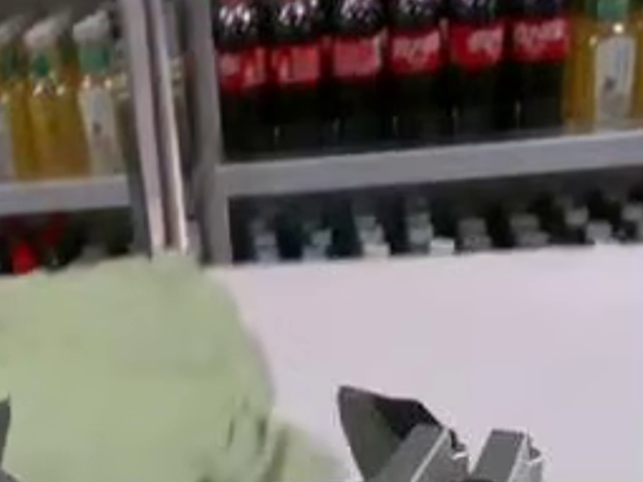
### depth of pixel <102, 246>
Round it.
124 cm from the camera.

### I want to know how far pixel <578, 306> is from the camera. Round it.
Close to 48 cm.

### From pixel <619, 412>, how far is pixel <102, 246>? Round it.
I get 97 cm.

